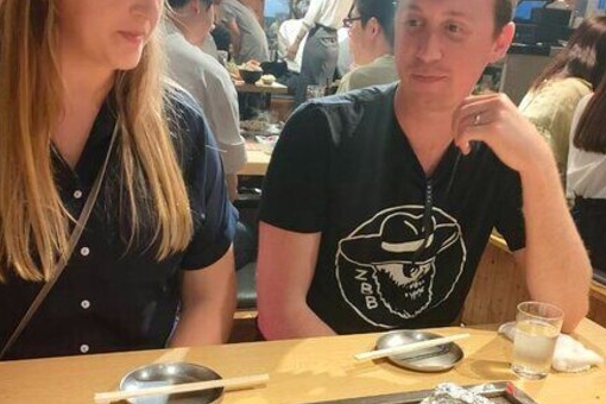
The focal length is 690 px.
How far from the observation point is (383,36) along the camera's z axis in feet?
11.5

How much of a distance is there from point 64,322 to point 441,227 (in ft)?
3.05

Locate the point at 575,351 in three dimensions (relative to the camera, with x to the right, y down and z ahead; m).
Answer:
(0.56, 0.30, 1.37)

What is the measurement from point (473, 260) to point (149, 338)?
2.83 ft

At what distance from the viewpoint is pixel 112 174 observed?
4.82 ft

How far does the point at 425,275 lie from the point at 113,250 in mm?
787

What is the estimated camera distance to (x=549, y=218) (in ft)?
5.30

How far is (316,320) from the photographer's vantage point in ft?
5.56

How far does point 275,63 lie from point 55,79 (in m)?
5.59

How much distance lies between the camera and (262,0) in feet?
31.3

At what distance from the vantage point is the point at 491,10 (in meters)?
1.66

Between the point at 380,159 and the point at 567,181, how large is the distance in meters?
2.11

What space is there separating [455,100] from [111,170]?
852mm

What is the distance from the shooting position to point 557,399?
4.06ft

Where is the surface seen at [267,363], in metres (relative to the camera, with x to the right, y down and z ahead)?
(-0.06, 0.30, 1.27)

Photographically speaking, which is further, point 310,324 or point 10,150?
point 310,324

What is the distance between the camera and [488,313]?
3108mm

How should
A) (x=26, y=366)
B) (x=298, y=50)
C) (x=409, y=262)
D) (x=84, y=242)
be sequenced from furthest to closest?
(x=298, y=50)
(x=409, y=262)
(x=84, y=242)
(x=26, y=366)

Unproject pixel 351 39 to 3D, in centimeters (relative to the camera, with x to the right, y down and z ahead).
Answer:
(26, -88, 374)

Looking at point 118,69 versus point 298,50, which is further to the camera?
point 298,50

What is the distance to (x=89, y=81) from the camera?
1.49 metres

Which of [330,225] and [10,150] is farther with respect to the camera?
[330,225]

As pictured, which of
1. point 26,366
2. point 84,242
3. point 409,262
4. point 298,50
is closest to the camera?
point 26,366
